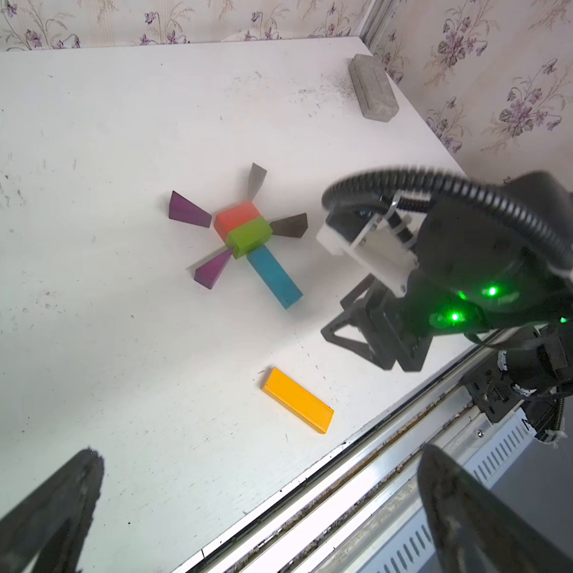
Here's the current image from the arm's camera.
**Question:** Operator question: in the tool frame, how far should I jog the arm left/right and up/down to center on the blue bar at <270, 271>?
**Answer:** right 1.5cm; down 10.9cm

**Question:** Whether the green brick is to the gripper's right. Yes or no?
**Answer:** no

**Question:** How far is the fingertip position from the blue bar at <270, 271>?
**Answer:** around 37.4cm

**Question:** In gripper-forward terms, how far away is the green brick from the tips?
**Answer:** around 36.4cm

